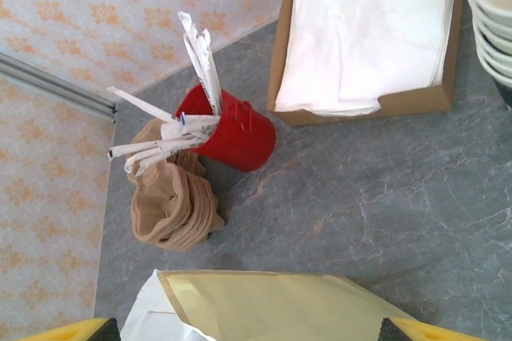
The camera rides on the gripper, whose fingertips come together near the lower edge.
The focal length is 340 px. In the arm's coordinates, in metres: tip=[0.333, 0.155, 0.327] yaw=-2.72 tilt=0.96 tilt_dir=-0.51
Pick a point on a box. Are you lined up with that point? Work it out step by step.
Box: at (433, 99)
Where the gripper would land if lowered vertically: (457, 305)
Error right in the image ≈ 0.013 m, ignoring height (the point only appears left of the landing spot because of the viewpoint)
Error up in the image ≈ 0.202 m
Image right, in the arm's axes = (cos(yaw), sin(yaw)) = (cos(-2.72), sin(-2.72)) = (-0.912, -0.409)
Image up, in the arm's axes = (-sin(yaw), cos(yaw)) = (0.409, -0.912)
Move = error right · image right + error up · image up = 0.013 · (-0.912, -0.409) + 0.202 · (0.409, -0.912) = (0.071, -0.190) m
Target = tip + move = (0.333, 0.155) + (0.071, -0.190) = (0.404, -0.035) m
Length of the move = √(0.071² + (-0.190)²) = 0.203 m
Lined up (within 0.02 m)? 0.203 ≥ 0.02, so no
